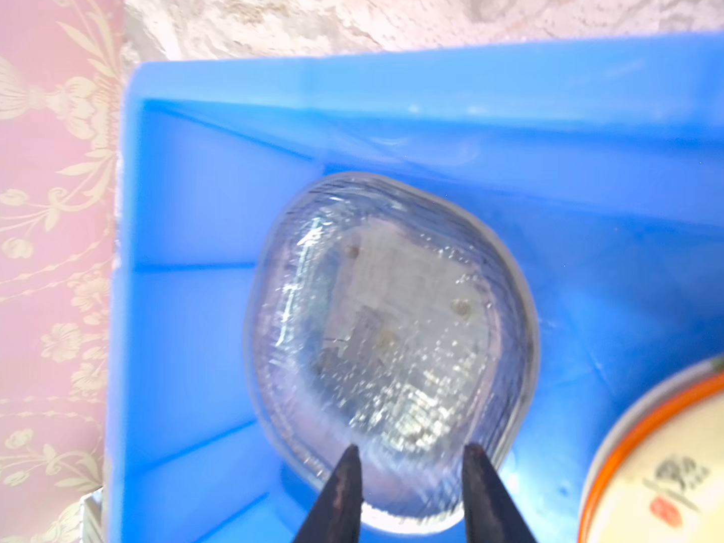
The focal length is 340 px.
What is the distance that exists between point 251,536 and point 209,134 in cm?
21.7

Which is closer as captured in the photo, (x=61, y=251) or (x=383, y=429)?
(x=383, y=429)

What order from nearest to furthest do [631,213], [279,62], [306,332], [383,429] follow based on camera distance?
[279,62] → [631,213] → [383,429] → [306,332]

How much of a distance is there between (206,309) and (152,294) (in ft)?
0.085

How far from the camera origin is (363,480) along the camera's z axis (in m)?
0.169

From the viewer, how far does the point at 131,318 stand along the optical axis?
16.3 centimetres

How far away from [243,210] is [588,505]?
186 mm

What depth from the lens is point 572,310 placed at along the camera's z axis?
0.126 m

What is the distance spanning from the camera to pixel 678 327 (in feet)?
0.342

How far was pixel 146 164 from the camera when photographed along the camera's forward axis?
151mm

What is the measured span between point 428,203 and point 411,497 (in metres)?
0.125

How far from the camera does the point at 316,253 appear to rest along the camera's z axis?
186 millimetres

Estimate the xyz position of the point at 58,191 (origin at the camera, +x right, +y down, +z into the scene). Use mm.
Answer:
(-356, -89, 457)

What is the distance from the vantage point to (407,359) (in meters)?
0.168

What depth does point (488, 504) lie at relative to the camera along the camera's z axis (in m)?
0.070

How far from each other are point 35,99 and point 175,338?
1.354 ft

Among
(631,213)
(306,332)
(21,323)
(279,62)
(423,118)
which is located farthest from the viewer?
(21,323)

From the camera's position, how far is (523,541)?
0.198 ft

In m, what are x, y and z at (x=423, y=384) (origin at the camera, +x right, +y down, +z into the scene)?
(0.031, 0.051, 0.162)

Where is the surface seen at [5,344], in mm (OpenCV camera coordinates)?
(-416, 81, 465)

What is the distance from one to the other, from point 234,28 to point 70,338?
0.452m

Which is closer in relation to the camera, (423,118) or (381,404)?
(423,118)

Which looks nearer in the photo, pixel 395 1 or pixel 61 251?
pixel 395 1
